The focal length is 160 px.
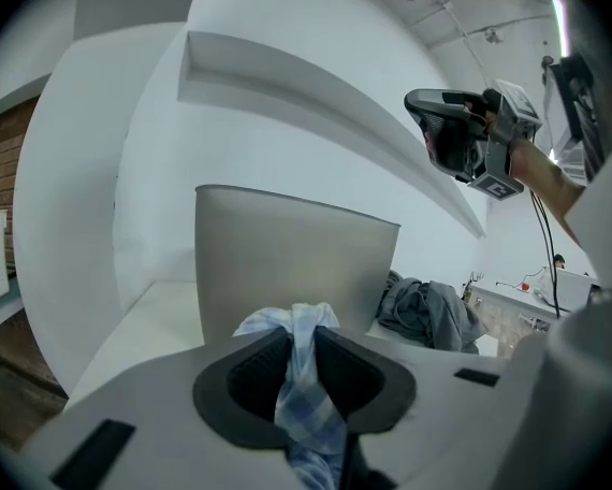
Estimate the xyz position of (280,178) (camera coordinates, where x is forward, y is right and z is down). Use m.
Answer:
(0.500, -0.080, -0.215)

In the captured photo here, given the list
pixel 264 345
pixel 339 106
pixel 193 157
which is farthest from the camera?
pixel 339 106

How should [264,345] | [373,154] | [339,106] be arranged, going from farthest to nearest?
[373,154] → [339,106] → [264,345]

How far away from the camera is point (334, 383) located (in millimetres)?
81

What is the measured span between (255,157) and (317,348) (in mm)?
516

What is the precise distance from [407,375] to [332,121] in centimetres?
71.6

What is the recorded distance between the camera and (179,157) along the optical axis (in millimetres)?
351

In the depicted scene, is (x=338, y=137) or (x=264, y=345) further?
(x=338, y=137)

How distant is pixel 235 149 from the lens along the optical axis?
1.379 ft

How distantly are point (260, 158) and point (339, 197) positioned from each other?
0.32 metres

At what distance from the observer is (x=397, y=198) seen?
29.25 inches

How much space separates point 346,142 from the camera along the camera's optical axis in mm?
574

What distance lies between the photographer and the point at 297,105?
18.57 inches

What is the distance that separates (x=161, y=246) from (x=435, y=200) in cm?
142.1

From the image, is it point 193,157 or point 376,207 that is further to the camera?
point 376,207

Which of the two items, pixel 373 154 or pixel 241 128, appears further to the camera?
pixel 373 154

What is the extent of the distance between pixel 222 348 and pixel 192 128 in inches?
21.90

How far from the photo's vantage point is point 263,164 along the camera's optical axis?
0.47 meters

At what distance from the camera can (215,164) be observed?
0.40 m

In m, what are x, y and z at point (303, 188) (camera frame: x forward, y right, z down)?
(0.540, -0.008, -0.194)

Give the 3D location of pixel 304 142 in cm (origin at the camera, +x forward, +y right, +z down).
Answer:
(51.4, -0.3, -35.8)

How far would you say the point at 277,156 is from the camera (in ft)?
1.58

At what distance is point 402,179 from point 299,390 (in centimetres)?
92.3
